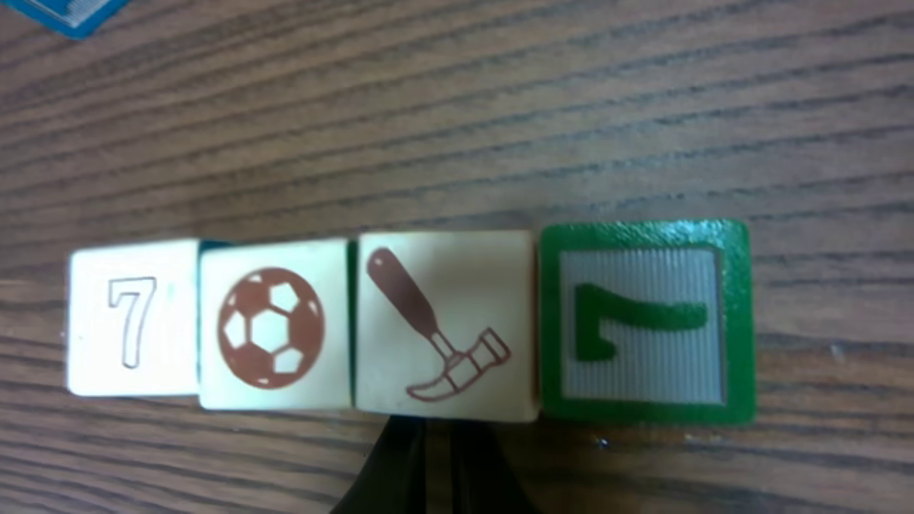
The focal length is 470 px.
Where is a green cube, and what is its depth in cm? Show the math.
Location: (646, 283)
Edge pixels: (540, 321), (751, 321)
Apparent size = 751 - 540 = 211 px
Real size ~ 3.0 cm
Depth = focal length * real size / apparent size = 470 * 3.0 / 211 = 6.7 cm
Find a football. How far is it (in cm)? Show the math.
Location: (272, 314)
Edge pixels: (270, 269), (270, 389)
Apparent size = 389 - 269 = 120 px
Real size ~ 2.1 cm
Depth = focal length * real size / apparent size = 470 * 2.1 / 120 = 8.2 cm
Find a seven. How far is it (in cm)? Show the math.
Location: (134, 287)
Edge pixels: (132, 279), (132, 367)
Apparent size = 367 - 279 = 88 px
Real size ~ 1.7 cm
Depth = focal length * real size / apparent size = 470 * 1.7 / 88 = 9.1 cm
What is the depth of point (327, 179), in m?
0.115
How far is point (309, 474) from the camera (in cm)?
10.9
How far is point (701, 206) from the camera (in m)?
0.095
